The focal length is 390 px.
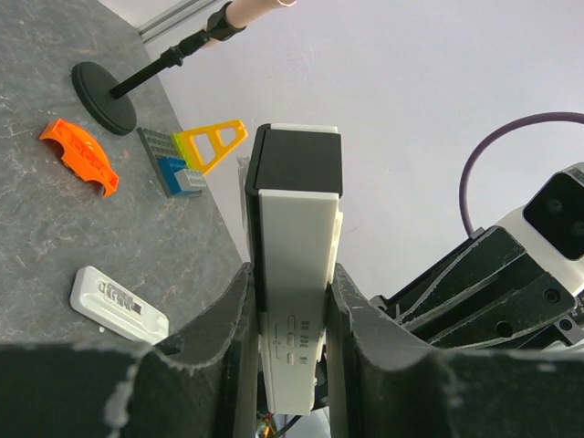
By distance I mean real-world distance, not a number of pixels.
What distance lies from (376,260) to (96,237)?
589mm

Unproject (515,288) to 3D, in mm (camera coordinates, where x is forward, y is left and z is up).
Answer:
(215, -124, -39)

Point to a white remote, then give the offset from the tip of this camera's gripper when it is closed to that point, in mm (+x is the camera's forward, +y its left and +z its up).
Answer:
(119, 306), offset (258, 179, -70)

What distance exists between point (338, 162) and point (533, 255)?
0.611 ft

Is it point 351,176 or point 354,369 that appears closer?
point 354,369

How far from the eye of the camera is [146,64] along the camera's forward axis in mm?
830

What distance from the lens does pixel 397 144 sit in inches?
33.40

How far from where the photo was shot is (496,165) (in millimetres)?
815

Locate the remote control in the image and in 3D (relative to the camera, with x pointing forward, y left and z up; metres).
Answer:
[297,237], at (0.103, -0.002, -0.005)

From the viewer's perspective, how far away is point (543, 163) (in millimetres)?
798

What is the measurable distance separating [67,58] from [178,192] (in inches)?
9.63

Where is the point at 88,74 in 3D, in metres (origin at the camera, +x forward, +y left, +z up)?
(0.566, 0.291, 0.208)

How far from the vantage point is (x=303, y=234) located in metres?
0.102

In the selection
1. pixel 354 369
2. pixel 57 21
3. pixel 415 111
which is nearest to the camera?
pixel 354 369

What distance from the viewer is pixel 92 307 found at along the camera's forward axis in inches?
15.05

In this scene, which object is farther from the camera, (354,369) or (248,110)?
(248,110)

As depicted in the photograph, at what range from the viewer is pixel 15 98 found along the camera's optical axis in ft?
1.416

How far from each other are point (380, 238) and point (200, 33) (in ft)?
1.783

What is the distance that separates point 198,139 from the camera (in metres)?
0.816
